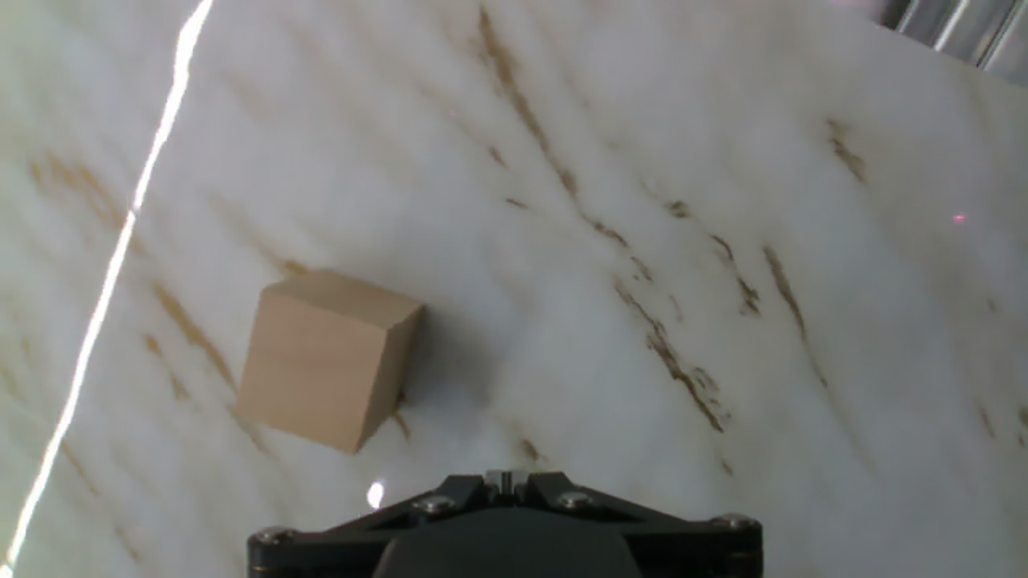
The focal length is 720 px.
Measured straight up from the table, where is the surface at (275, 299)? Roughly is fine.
Approx. 57 millimetres

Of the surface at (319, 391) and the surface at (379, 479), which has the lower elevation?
The surface at (379, 479)

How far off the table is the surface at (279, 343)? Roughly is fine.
Approx. 57 millimetres

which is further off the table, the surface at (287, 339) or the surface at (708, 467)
The surface at (287, 339)

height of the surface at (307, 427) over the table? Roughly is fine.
Approx. 56 millimetres

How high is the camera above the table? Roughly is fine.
Approx. 334 millimetres

